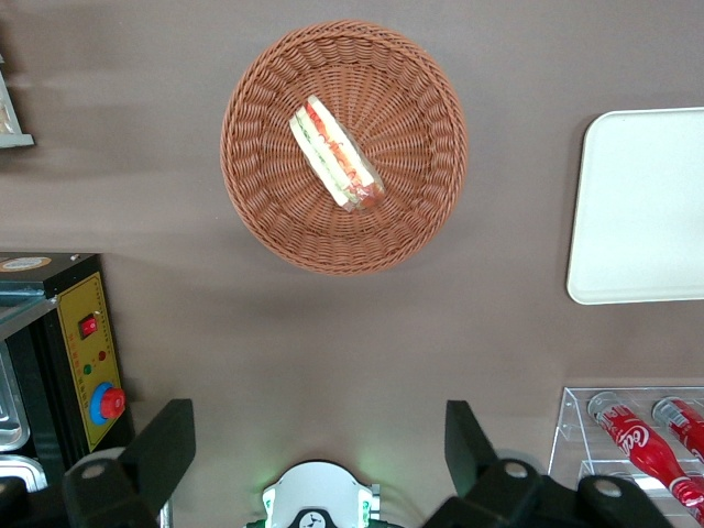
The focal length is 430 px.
What two moves in the plane at right angles to the fingers would put the TCP in line with the round reddish-brown wicker basket located at 275,198 in centimetres? A rough figure will do.

Left: 9 centimeters / up: 8 centimeters

Determine the axial distance between the fingertips and the sandwich located at 336,154. (Unit: centimetres) A rough figure will do.

32 centimeters

Give the along-axis distance from the fingertip plane to the round reddish-brown wicker basket located at 275,198. (Unit: centimetres) A rough figure will do.

42 centimeters

